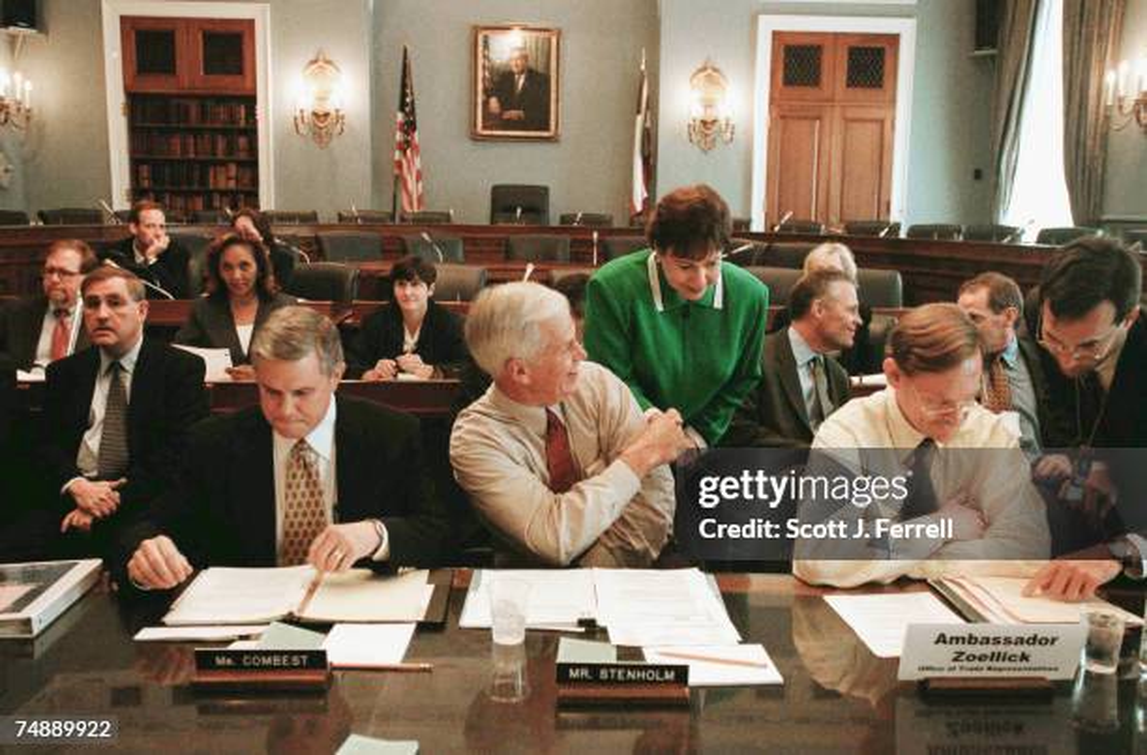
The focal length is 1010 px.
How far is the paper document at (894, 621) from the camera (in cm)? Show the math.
Opposite edges: (823, 596), (963, 622)
Actual size ≈ 23.3 cm
Size in pixels = √((963 − 823)² + (622 − 596)²) = 142 px
Distance = focal length × actual size ÷ size in pixels = 1010 × 23.3 ÷ 142 = 165.7 cm
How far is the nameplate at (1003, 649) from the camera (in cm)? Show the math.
Opposite edges: (900, 653), (1082, 651)
Actual size ≈ 24.7 cm
Size in pixels = √((1082 − 900)² + (653 − 651)²) = 182 px
Distance = focal length × actual size ÷ size in pixels = 1010 × 24.7 ÷ 182 = 137.1 cm
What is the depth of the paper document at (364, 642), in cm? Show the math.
Opposite edges: (324, 644), (410, 644)
Actual size ≈ 12.9 cm
Size in pixels = 410 − 324 = 86 px
Distance = focal length × actual size ÷ size in pixels = 1010 × 12.9 ÷ 86 = 151.5 cm
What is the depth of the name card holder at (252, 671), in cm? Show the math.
Opposite edges: (194, 668), (330, 670)
Actual size ≈ 18.4 cm
Size in pixels = √((330 − 194)² + (670 − 668)²) = 136 px
Distance = focal length × actual size ÷ size in pixels = 1010 × 18.4 ÷ 136 = 136.6 cm
